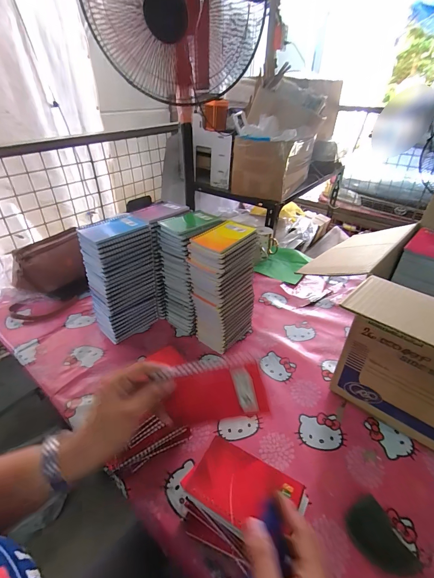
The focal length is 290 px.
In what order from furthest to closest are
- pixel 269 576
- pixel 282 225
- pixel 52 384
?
pixel 282 225 → pixel 52 384 → pixel 269 576

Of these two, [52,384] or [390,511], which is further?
[52,384]

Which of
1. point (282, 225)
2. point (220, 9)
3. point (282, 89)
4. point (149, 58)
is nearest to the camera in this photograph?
point (149, 58)

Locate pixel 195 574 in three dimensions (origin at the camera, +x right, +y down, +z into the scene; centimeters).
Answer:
(-3.0, 39.8, 40.4)

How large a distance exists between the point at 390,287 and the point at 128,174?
3.486 feet

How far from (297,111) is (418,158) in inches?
30.94

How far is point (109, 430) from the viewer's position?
0.319 m

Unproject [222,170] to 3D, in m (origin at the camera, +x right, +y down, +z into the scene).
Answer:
(0.023, -0.500, 1.223)

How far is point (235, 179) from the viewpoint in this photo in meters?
1.191

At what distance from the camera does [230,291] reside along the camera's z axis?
63.8cm

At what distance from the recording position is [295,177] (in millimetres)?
1181

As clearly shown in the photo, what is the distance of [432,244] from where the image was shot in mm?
572

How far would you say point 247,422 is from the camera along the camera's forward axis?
1.871 ft

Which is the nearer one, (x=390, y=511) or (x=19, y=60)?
(x=390, y=511)

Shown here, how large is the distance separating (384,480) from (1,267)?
111.0cm

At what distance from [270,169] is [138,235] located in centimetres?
64.5

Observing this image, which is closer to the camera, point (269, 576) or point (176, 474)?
point (269, 576)

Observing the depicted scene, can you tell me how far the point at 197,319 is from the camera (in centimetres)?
74.0

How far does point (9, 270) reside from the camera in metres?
0.922

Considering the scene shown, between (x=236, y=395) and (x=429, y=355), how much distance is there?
32.0 centimetres

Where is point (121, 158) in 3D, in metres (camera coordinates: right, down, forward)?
(-0.370, -0.506, 1.125)

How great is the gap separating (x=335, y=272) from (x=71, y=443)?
46.2 centimetres

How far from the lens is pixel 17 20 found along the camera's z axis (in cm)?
133.5
